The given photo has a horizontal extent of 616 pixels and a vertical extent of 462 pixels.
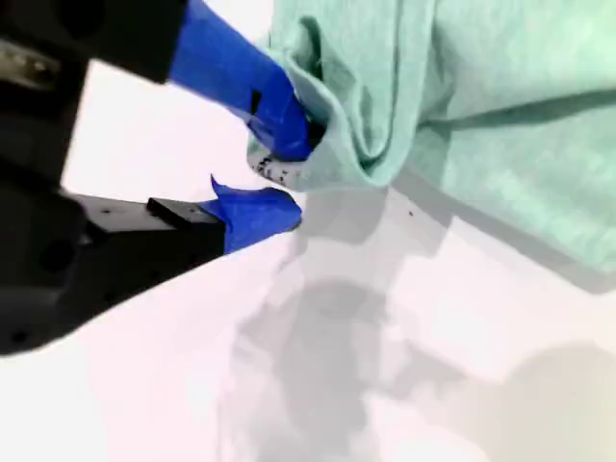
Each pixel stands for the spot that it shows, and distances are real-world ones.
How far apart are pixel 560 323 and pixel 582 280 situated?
14mm

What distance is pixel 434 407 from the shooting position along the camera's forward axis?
125 mm

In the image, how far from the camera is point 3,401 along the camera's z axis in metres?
0.261

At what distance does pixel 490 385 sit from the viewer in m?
0.116

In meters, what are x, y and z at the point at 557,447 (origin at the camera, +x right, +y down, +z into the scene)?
(0.055, 0.060, 0.103)

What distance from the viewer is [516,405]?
0.363ft

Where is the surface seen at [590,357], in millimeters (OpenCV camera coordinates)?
(64, 36, 104)

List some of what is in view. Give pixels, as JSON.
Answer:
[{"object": "tshirt", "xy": [500, 126]}]

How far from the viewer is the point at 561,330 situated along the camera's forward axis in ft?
0.357

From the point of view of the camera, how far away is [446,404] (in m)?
0.123

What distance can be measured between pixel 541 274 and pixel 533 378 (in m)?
0.030

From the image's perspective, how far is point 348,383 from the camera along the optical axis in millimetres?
148

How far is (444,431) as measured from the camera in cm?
12.2

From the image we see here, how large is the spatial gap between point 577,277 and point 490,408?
0.045 meters
